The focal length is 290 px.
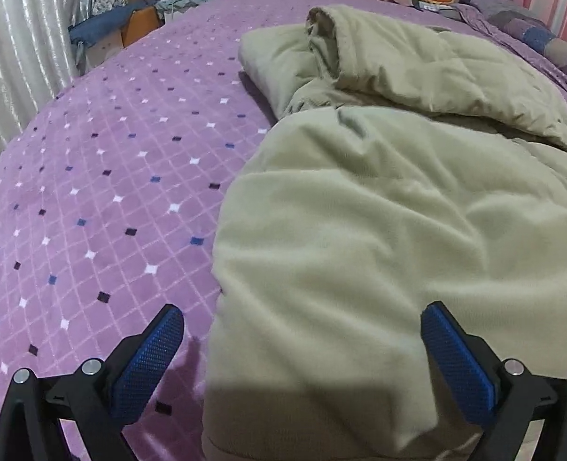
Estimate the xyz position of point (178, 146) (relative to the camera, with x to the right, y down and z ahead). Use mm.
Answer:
(-89, -70, 229)

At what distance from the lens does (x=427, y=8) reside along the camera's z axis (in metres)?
1.057

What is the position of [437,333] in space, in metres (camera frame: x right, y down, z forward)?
(0.053, 0.036, 0.086)

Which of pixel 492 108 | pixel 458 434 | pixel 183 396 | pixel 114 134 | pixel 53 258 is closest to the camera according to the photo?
pixel 458 434

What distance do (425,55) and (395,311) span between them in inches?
9.95

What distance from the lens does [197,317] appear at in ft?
0.475

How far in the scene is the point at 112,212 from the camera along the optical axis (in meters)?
0.184

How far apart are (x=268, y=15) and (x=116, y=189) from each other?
0.617 m

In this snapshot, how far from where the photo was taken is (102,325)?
0.135 m

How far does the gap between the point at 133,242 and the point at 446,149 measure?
0.195 meters

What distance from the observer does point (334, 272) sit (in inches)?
4.24

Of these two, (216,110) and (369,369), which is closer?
(369,369)

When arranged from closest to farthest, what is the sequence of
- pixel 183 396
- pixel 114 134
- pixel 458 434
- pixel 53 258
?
pixel 458 434
pixel 183 396
pixel 53 258
pixel 114 134

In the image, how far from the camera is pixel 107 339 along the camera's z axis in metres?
0.131

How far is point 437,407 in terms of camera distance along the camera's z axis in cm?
7.9

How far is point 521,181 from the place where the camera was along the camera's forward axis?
0.122 metres

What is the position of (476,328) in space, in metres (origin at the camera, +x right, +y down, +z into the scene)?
(0.072, 0.038, 0.088)

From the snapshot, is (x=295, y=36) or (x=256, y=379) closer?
(x=256, y=379)

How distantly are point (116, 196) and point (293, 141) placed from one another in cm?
14.2

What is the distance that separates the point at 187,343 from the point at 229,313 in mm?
51

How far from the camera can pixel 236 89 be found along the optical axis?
29.7 cm

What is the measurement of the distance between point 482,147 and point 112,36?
1832mm

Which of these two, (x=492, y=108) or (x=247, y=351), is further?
(x=492, y=108)
